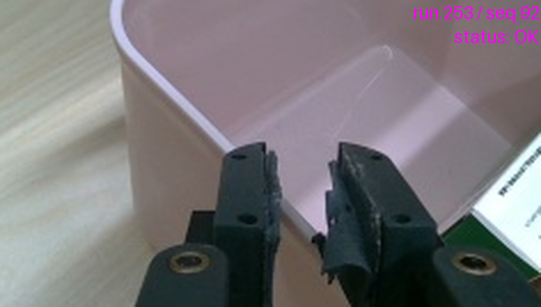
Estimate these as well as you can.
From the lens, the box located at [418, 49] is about 31.7 cm away.
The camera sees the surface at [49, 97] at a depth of 25.7 cm.
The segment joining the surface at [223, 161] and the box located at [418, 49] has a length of 25.3 cm.
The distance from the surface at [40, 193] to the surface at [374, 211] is 19.2 cm.
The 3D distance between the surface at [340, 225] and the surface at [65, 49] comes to 23.6 cm.
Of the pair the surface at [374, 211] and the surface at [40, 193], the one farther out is the surface at [40, 193].
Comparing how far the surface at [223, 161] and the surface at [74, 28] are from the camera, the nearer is the surface at [223, 161].
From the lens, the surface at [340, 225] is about 8.9 cm away.
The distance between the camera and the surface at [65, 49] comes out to 27.5 cm.
